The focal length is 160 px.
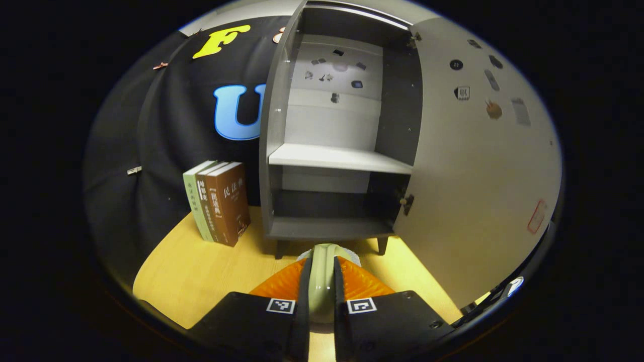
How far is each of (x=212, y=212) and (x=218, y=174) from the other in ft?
0.457

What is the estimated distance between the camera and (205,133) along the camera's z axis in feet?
1.877

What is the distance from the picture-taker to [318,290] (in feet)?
0.258

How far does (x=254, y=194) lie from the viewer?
73.9 centimetres

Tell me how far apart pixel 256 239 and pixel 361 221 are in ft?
1.175

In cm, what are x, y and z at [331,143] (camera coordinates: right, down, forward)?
(4.2, -17.4, 58.8)

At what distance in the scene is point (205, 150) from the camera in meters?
0.603

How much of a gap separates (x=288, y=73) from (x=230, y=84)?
0.374m

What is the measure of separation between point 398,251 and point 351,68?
32.25 inches

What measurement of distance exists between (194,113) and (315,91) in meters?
0.572

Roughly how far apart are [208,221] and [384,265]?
0.576m

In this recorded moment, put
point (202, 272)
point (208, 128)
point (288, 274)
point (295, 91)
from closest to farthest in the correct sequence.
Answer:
point (288, 274) → point (202, 272) → point (295, 91) → point (208, 128)

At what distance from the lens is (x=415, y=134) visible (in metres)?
0.358

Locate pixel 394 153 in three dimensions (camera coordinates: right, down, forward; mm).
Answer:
(237, -109, 469)

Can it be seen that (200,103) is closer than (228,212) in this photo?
No

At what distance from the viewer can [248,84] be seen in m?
0.542

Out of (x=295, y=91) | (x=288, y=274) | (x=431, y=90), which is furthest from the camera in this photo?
(x=295, y=91)

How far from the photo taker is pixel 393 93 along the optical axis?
0.445 meters

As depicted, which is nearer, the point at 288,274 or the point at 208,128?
the point at 288,274

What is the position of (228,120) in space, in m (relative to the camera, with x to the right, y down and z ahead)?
(-0.415, -0.319, 0.585)

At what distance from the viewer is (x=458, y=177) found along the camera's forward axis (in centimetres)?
21.1

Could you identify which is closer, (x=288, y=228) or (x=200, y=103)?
(x=288, y=228)

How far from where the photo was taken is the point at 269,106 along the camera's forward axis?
0.837ft
